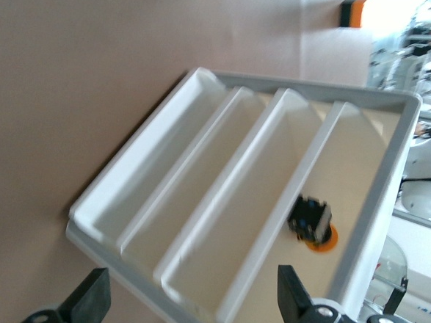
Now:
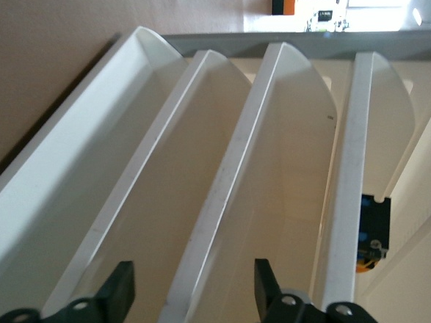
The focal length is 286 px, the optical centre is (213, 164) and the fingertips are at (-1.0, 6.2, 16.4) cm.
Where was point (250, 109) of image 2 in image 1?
[250, 136]
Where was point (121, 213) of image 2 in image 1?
[170, 189]
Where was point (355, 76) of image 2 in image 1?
[326, 118]
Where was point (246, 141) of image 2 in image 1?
[241, 156]
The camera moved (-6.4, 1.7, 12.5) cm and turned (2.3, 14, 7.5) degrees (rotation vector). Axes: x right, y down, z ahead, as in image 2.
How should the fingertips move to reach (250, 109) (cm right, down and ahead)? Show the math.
In image 1: (250, 136)
Lens distortion: small
With the camera's turn undone = (250, 136) rotated by (-2.3, -14, -7.5) degrees = (177, 148)
Disparity in x = 177 - 250 = -73 px
Pixels from centre = 177 - 213 = -36 px
Depth = (focal length × move right - pixels from centre × move ahead) / disparity = (286 × (-6.4) - (-36) × 12.5) / (-73) = (-1830.4 - (-450)) / (-73) = -1380.4 / (-73) = 18.9 cm
Right of the camera = (x - centre x) × depth / focal length = (250 - 213) × 18.9 / 286 = 2.4 cm
Down from the camera = (y - centre y) × depth / focal length = (109 - 164) × 18.9 / 286 = -3.6 cm
From the fingertips = (right, down, depth) - fingertips = (2.4, -3.6, 18.9) - (-1.0, 6.2, 16.4) = (3.4, -9.8, 2.5) cm
Between the fingers? no
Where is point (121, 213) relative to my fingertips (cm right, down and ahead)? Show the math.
In image 1: (170, 189)
Lens distortion: small
With the camera's turn undone = (170, 189) rotated by (-2.3, -14, -7.5) degrees = (99, 213)
Disparity in x = 99 - 121 = -22 px
Pixels from centre = 99 - 213 = -114 px
Depth = (focal length × move right - pixels from centre × move ahead) / disparity = (286 × (-6.4) - (-114) × 12.5) / (-22) = (-1830.4 - (-1425)) / (-22) = -405.4 / (-22) = 18.4 cm
Right of the camera = (x - centre x) × depth / focal length = (121 - 213) × 18.4 / 286 = -5.9 cm
Down from the camera = (y - centre y) × depth / focal length = (213 - 164) × 18.4 / 286 = 3.2 cm
From the fingertips = (right, down, depth) - fingertips = (-5.9, 3.2, 18.4) - (-1.0, 6.2, 16.4) = (-4.9, -3.0, 2.0) cm
Between the fingers? no
